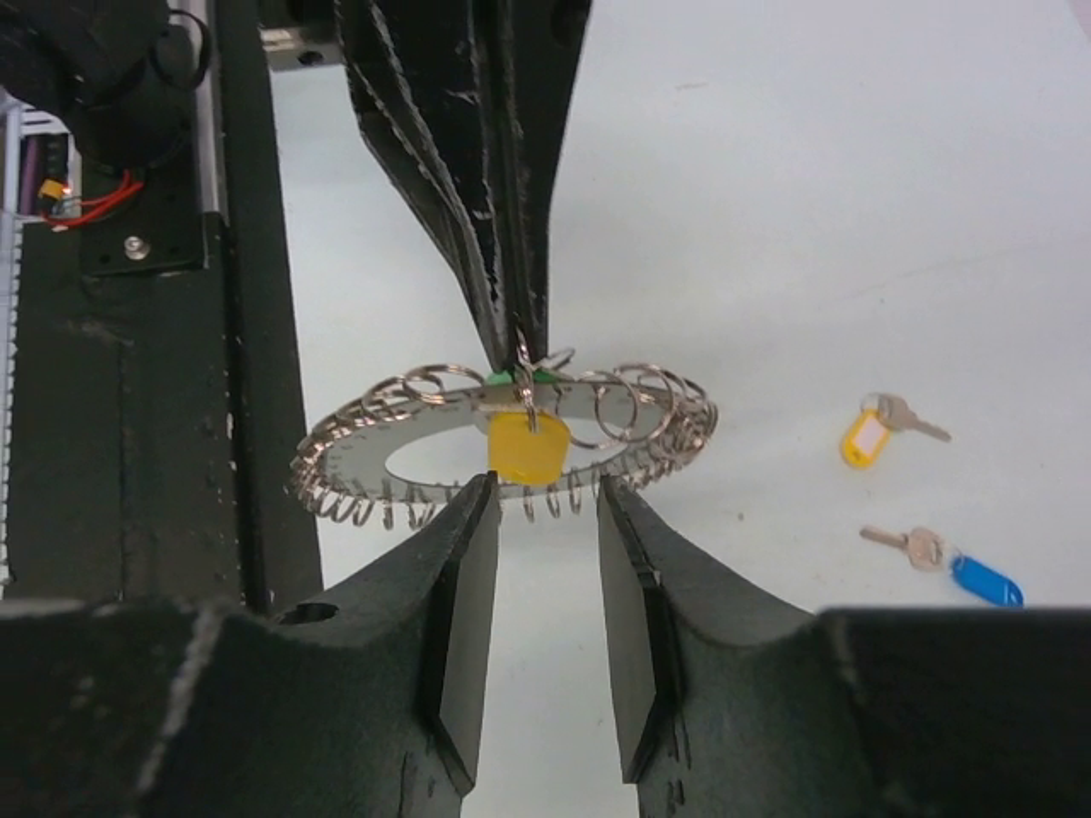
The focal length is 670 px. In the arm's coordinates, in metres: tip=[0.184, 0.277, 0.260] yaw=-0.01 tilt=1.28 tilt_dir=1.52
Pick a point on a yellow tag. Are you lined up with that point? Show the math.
Yellow tag: pixel (525, 447)
Where the gripper would land if lowered vertically: (500, 607)
Gap right in the image: about -0.003 m
Gap up in the image: about 0.019 m
Image right, in the arm's axes = (cos(yaw), sin(yaw)) = (cos(-0.01), sin(-0.01)) = (1.000, -0.010)
Image up, in the arm's axes = (-sin(yaw), cos(yaw)) = (0.010, 1.000)
Move = gap right * image right + gap up * image up = -0.003 * (1.000, -0.010) + 0.019 * (0.010, 1.000) = (-0.003, 0.019) m
New position = tip + move = (0.184, 0.277) + (-0.003, 0.019) = (0.181, 0.296) m
Distance to move = sqrt((-0.003)^2 + 0.019^2) = 0.019 m
Lined up (within 0.02 m)? 0.019 < 0.02, so yes
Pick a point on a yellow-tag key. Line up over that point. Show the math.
Yellow-tag key: pixel (873, 435)
Where the gripper would land if lowered vertically: (500, 607)
Gap right in the image: about 0.239 m
Gap up in the image: about 0.107 m
Image right, in the arm's axes = (cos(yaw), sin(yaw)) = (cos(-0.01), sin(-0.01)) = (1.000, -0.010)
Image up, in the arm's axes = (-sin(yaw), cos(yaw)) = (0.010, 1.000)
Move = gap right * image right + gap up * image up = 0.239 * (1.000, -0.010) + 0.107 * (0.010, 1.000) = (0.240, 0.105) m
New position = tip + move = (0.184, 0.277) + (0.240, 0.105) = (0.424, 0.382) m
Distance to move = sqrt(0.240^2 + 0.105^2) = 0.262 m
Lined up before the move (within 0.02 m)? 0.262 >= 0.02, so no
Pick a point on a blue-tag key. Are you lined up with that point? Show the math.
Blue-tag key: pixel (972, 580)
Where the gripper would land if lowered vertically: (500, 607)
Gap right in the image: about 0.286 m
Gap up in the image: about 0.016 m
Image right, in the arm's axes = (cos(yaw), sin(yaw)) = (cos(-0.01), sin(-0.01)) = (1.000, -0.010)
Image up, in the arm's axes = (-sin(yaw), cos(yaw)) = (0.010, 1.000)
Move = gap right * image right + gap up * image up = 0.286 * (1.000, -0.010) + 0.016 * (0.010, 1.000) = (0.286, 0.013) m
New position = tip + move = (0.184, 0.277) + (0.286, 0.013) = (0.470, 0.290) m
Distance to move = sqrt(0.286^2 + 0.013^2) = 0.286 m
Lined up (within 0.02 m)? 0.286 >= 0.02, so no
